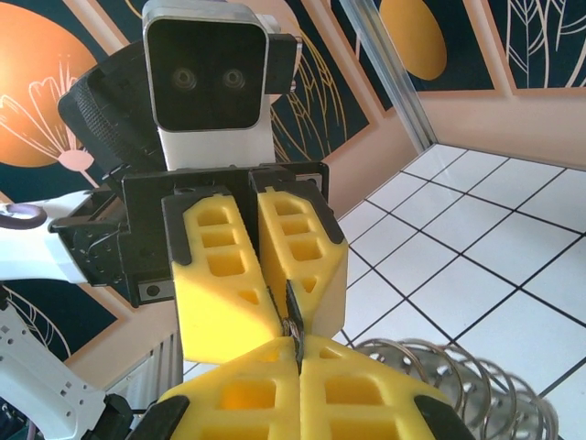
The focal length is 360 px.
(1) Point (153, 153) is how far from the camera? In metres, please.
Solution: 0.212 m
(2) Point (356, 13) is how far from the camera? In metres, please.
Solution: 0.705 m
(3) Point (47, 78) is how far from the camera? In metres, please.
Solution: 0.613 m
(4) Point (21, 78) is how far from the camera? In metres, please.
Solution: 0.602 m
(5) Point (243, 368) is how far from the camera? In metres, please.
Solution: 0.073 m
(6) Point (35, 416) is how far from the camera? In metres, please.
Solution: 0.422 m
(7) Depth reading at point (208, 55)? In metres, please.
Solution: 0.129 m
(8) what's the real distance point (208, 55) to point (356, 13)
In metres, please.
Solution: 0.693 m
